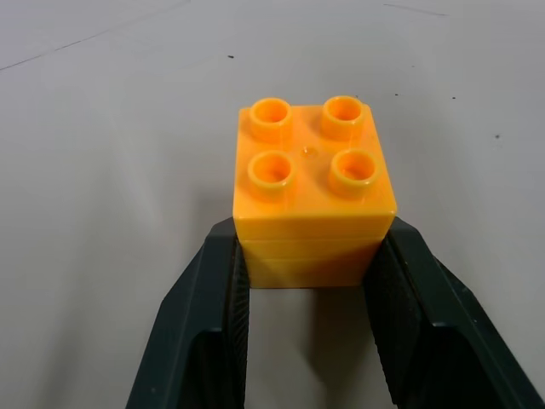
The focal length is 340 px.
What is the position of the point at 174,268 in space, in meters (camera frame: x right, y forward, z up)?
(-0.027, 0.092, -0.017)

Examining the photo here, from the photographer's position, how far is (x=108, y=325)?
86 millimetres

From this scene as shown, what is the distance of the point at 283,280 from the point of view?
0.283 feet

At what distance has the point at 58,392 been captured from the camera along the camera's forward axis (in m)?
0.078

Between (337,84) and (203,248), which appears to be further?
(337,84)

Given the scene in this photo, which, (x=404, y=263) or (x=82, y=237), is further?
(x=82, y=237)

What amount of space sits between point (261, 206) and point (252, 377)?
0.041 meters

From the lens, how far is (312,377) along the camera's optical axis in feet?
0.259

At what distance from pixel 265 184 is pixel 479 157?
9.4 cm

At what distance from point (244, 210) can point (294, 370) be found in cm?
4.1

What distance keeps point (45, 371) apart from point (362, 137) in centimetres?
9.5

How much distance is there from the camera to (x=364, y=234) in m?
0.073

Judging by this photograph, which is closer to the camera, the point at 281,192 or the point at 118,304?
the point at 281,192

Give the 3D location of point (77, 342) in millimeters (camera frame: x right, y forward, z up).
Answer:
(-50, 84, -35)

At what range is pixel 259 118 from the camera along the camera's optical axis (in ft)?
0.269

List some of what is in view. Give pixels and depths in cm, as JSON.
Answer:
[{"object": "yellow cube", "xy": [312, 193], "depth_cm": 7.1}]

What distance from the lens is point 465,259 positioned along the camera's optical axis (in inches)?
3.73

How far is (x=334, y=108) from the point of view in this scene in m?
0.082
